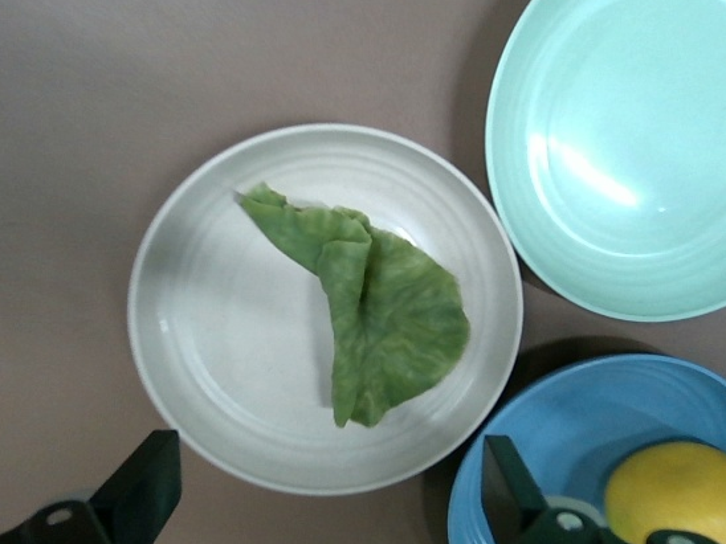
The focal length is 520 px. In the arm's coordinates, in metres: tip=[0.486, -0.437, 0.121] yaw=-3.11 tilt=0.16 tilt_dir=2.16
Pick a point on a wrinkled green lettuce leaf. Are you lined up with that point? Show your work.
Wrinkled green lettuce leaf: at (400, 324)
Going straight down, the gripper lands at: (327, 330)
Gap right in the picture ~ 0.039 m
Gap up in the picture ~ 0.005 m
Picture right, in the arm's axes = (cos(yaw), sin(yaw)) = (cos(-3.11), sin(-3.11)) = (-1.000, -0.032)
Picture up, in the arm's axes = (-sin(yaw), cos(yaw)) = (0.032, -1.000)
Move = gap right * picture right + gap up * picture up = 0.039 * (-1.000, -0.032) + 0.005 * (0.032, -1.000) = (-0.039, -0.006) m
Goal = tip + move = (0.486, -0.437) + (-0.039, -0.006) = (0.447, -0.443) m
Distance to move = sqrt((-0.039)**2 + (-0.006)**2) = 0.039 m
Lined up (within 0.02 m)? 0.039 >= 0.02, so no
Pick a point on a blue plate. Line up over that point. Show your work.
Blue plate: at (603, 408)
Going straight down, the gripper lands at: (327, 330)
Gap right in the picture ~ 0.162 m
Gap up in the picture ~ -0.057 m
Picture right, in the arm's axes = (cos(yaw), sin(yaw)) = (cos(-3.11), sin(-3.11)) = (-1.000, -0.032)
Picture up, in the arm's axes = (-sin(yaw), cos(yaw)) = (0.032, -1.000)
Move = gap right * picture right + gap up * picture up = 0.162 * (-1.000, -0.032) + (-0.057) * (0.032, -1.000) = (-0.164, 0.052) m
Goal = tip + move = (0.486, -0.437) + (-0.164, 0.052) = (0.322, -0.385) m
Distance to move = sqrt((-0.164)**2 + 0.052**2) = 0.172 m
Lined up to begin with (within 0.02 m)? 0.172 >= 0.02, so no
